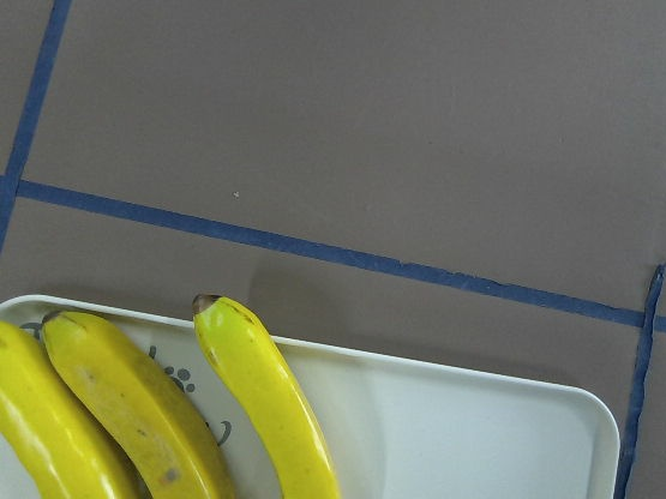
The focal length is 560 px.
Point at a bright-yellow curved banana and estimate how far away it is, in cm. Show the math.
Pixel: (241, 352)
Edge pixels: (244, 409), (296, 381)
Apparent size = √((296 - 244)² + (409 - 381)²) = 59 px
Actual size ≈ 3.0 cm
Distance from the camera = focal length × actual size / apparent size = 560 × 3.0 / 59 = 28.5 cm
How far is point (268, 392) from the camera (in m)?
0.294
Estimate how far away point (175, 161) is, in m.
0.338
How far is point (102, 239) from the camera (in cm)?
33.0
